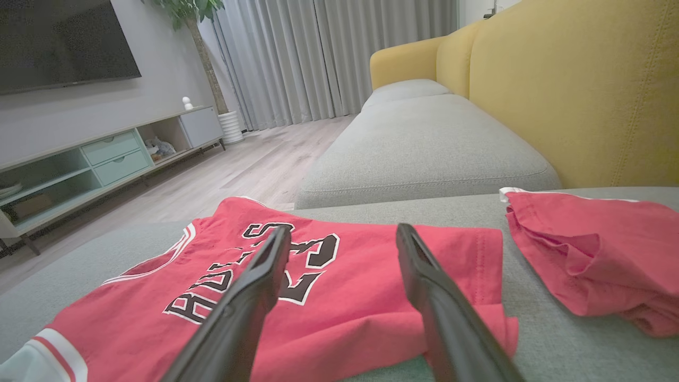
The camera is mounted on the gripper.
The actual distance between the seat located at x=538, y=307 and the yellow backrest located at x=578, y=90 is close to 52.2 cm.
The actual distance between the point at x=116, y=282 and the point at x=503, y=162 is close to 62.5 cm.
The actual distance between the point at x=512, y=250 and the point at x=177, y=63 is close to 358.0 cm.
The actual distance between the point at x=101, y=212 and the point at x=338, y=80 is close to 286.2 cm.
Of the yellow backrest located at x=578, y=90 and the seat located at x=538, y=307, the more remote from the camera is the yellow backrest.
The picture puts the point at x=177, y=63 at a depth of 277.3 cm.
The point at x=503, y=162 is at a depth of 50.1 cm.
